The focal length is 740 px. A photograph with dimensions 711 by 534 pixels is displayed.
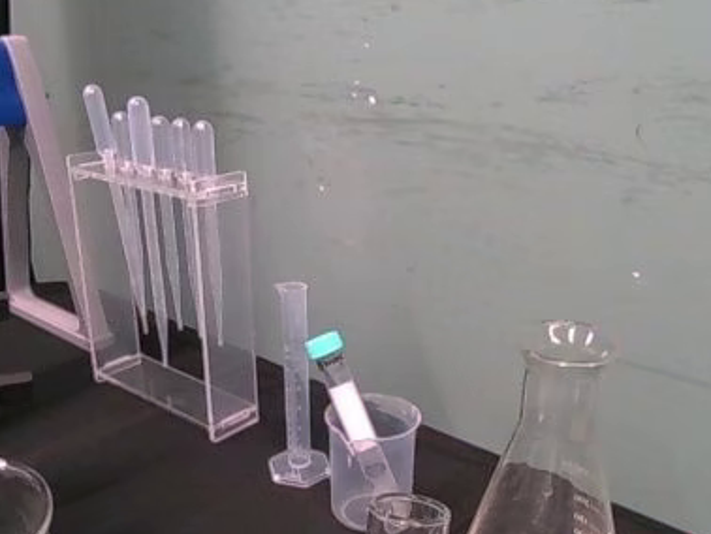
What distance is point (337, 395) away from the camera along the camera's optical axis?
429 millimetres

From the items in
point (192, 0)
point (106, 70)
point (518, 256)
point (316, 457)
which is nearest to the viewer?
point (316, 457)

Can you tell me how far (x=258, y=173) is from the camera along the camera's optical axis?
1.02 m

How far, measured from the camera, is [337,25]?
2.840ft

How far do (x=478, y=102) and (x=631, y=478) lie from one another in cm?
40.7

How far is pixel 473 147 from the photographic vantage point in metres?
0.78

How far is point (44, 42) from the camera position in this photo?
132.2 centimetres

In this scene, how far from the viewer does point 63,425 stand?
541mm

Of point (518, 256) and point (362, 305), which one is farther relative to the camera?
point (362, 305)

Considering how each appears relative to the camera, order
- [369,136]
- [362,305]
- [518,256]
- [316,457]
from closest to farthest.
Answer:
[316,457] → [518,256] → [369,136] → [362,305]

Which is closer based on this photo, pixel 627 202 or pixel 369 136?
pixel 627 202

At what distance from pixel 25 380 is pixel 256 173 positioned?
0.65 metres

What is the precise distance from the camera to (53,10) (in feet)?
4.17

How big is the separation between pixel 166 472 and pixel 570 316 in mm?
441

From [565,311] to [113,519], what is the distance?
0.49 metres

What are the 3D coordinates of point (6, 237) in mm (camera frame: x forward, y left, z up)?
(727, 351, 29)

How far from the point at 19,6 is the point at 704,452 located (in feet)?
4.30

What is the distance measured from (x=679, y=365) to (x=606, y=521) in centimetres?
39.4

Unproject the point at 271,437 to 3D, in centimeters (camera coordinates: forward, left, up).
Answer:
(53.1, 6.2, -12.5)

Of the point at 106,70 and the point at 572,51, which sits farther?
the point at 106,70

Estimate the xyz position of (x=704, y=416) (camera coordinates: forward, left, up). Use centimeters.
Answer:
(68.0, -31.5, -13.7)

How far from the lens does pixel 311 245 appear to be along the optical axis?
0.98 m

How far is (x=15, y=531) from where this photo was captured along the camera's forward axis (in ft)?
0.91
